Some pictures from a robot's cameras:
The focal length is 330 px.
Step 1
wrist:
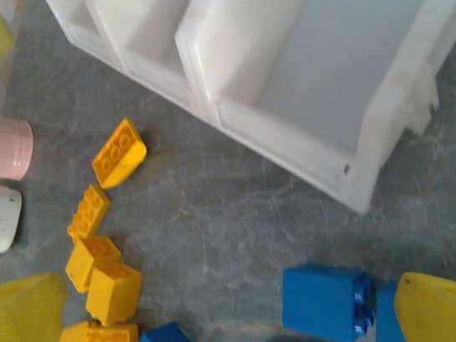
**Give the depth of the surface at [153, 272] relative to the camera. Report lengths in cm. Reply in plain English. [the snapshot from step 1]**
Roughly 29.1 cm.

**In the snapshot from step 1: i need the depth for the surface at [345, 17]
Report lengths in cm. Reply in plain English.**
Maybe 21.1 cm.

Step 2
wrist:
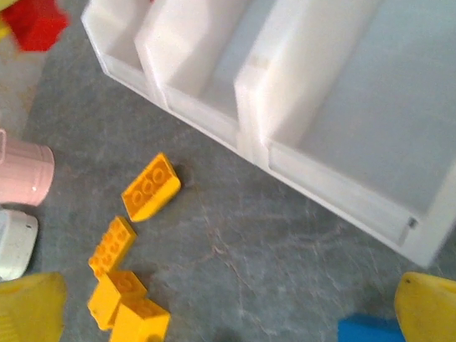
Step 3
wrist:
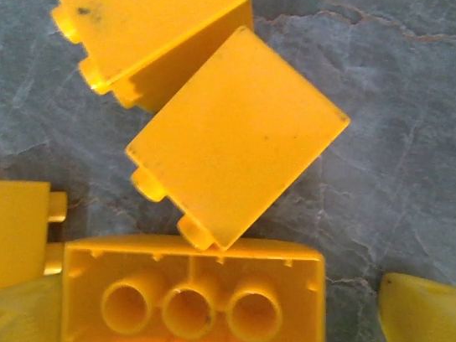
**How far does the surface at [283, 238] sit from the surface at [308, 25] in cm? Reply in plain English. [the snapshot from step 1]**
About 14.9 cm.

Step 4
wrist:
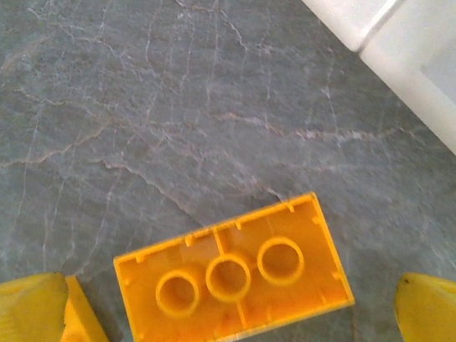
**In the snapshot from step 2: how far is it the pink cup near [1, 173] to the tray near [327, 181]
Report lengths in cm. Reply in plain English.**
Around 40.3 cm, point to point.

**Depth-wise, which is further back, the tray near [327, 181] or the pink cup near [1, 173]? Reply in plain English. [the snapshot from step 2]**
The pink cup is deeper.

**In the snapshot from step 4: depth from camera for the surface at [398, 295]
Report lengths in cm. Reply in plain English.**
Looks like 9.3 cm.

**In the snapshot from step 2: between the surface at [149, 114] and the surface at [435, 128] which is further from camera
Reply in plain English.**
the surface at [149, 114]

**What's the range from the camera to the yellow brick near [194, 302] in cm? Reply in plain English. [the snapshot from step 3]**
That's 8.5 cm.

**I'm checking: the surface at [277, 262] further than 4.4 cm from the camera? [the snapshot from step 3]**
yes

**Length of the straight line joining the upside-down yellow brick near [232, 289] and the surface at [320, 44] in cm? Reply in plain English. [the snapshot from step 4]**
Looks like 9.2 cm.

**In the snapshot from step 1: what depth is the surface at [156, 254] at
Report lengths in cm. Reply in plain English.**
29.2 cm from the camera.

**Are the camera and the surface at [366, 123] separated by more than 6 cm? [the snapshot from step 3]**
yes

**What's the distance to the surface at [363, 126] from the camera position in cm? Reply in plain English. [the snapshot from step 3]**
Looks like 9.7 cm.

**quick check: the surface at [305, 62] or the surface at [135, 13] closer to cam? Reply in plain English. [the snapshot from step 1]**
That's the surface at [305, 62].

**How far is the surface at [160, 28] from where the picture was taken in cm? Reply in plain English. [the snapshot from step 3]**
I'd say 7.3 cm.

